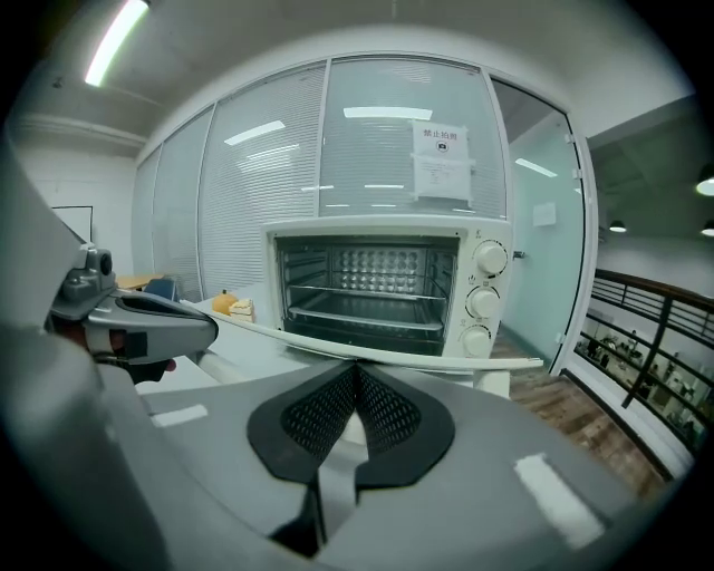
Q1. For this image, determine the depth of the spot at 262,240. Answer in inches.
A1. Depth: 11.3 in.

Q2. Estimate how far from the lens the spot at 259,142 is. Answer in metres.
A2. Approximately 0.826 m.

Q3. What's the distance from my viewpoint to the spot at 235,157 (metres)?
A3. It's about 0.867 m away.

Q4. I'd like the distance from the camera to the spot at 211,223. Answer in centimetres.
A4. The depth is 99.1 cm.

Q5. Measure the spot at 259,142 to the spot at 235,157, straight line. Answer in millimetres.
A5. ~215 mm

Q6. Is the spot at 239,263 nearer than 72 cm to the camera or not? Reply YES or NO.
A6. NO.

